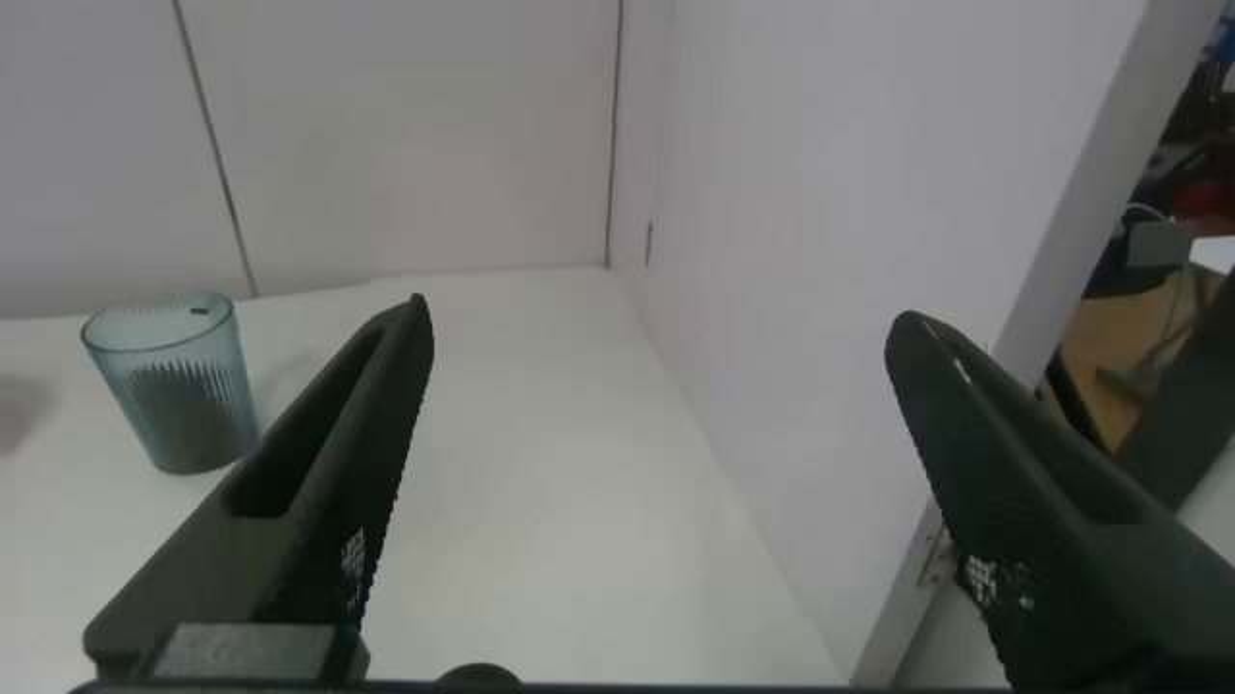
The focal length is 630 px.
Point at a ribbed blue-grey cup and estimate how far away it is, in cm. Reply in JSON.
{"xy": [172, 378], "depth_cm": 41.0}
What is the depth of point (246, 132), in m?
0.610
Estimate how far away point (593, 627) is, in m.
0.356
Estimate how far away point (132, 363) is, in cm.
39.6
